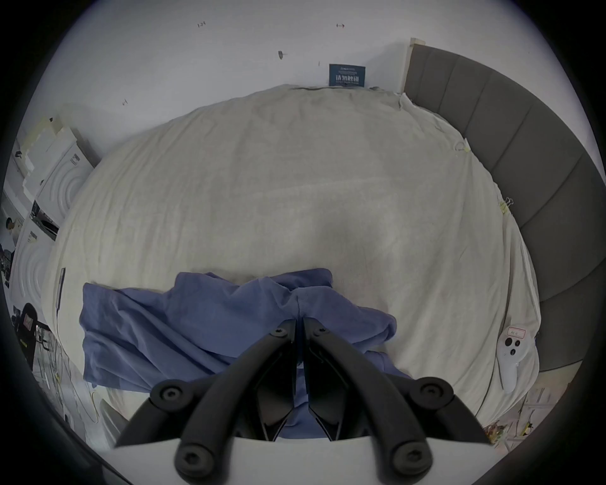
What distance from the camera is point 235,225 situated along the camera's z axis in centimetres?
25.6

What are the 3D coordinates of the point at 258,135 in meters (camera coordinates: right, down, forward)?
(-0.106, -0.259, 0.373)

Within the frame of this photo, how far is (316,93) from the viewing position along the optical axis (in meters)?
0.543

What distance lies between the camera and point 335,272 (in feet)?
0.707

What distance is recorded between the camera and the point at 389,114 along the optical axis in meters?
0.405

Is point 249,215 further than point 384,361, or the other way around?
point 249,215

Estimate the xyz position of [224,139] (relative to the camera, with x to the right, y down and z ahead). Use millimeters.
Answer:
(-202, -266, 384)

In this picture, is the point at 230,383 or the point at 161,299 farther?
the point at 161,299

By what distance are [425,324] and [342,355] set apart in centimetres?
18.1

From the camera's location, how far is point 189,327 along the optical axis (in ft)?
0.583

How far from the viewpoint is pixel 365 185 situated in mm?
270

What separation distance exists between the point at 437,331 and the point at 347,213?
204 millimetres

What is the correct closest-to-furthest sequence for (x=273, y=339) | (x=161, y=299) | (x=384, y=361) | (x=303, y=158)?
1. (x=273, y=339)
2. (x=384, y=361)
3. (x=161, y=299)
4. (x=303, y=158)

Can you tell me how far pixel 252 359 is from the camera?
0.062 metres

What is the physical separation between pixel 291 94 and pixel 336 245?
0.672 metres

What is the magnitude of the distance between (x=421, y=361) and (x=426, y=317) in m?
0.056

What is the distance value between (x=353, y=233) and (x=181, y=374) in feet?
0.969

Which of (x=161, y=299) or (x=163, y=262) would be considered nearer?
(x=161, y=299)

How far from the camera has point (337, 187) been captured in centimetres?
27.2

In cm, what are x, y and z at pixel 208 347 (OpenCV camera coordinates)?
(-11.0, 12.2, 16.8)

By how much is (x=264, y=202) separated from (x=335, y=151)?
0.177 metres

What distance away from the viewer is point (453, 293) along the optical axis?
7.23 inches

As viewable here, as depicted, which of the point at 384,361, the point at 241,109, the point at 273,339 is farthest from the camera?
the point at 241,109
